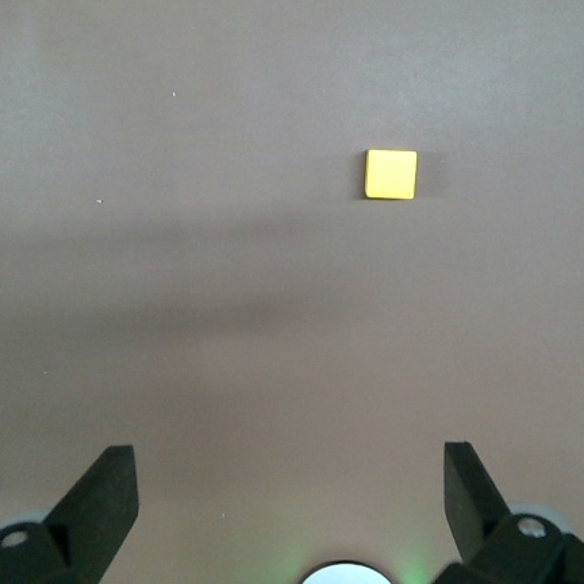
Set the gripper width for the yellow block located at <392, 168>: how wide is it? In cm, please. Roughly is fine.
Approx. 5 centimetres
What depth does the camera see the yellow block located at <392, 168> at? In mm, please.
Approx. 556 millimetres
